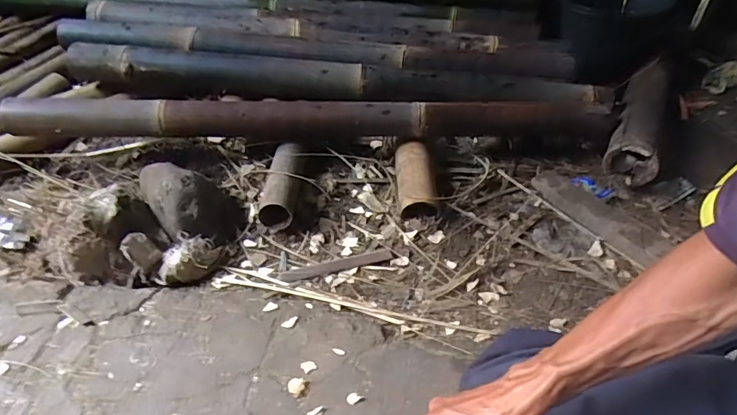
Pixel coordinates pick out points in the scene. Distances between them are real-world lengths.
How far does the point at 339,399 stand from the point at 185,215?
0.398 m

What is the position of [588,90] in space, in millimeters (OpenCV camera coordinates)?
(483, -257, 1013)

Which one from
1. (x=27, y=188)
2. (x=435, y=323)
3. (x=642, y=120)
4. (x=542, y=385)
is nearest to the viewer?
(x=542, y=385)

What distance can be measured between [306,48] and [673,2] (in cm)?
99.2

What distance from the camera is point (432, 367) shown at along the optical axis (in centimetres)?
64.1

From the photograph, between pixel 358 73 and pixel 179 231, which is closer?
pixel 179 231

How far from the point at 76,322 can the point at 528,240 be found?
76.7 cm

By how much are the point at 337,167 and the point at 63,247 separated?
1.649ft

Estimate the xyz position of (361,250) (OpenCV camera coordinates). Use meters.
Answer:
(-0.012, 0.077, 0.835)

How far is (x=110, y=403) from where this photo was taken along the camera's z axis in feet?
2.028

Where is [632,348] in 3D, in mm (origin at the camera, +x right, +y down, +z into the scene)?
(196, 104, 341)

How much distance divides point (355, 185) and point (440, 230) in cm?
20.4

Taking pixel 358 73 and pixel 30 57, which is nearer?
pixel 358 73

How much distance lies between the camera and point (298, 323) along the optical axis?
0.700m

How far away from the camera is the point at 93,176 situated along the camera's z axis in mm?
923

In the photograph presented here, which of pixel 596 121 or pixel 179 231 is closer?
pixel 179 231

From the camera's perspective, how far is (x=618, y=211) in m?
0.896

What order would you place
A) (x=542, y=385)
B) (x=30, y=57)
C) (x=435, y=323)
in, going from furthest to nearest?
(x=30, y=57), (x=435, y=323), (x=542, y=385)

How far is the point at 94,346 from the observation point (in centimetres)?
67.9

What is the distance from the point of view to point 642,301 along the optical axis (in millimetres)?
343

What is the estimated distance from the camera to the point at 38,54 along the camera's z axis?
1.149m

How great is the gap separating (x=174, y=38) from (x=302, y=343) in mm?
772

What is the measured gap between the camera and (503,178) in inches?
38.98
